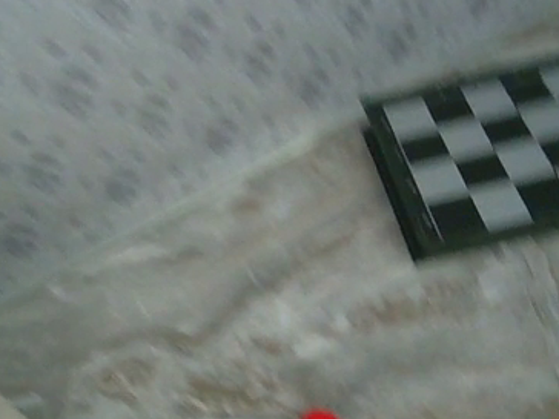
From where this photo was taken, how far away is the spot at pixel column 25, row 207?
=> 55.8 centimetres
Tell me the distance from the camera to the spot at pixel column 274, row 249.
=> 58.6 centimetres
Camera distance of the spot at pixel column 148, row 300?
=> 56.6 centimetres
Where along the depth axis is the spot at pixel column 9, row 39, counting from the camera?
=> 44.1 centimetres
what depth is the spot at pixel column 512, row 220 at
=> 53.4 centimetres
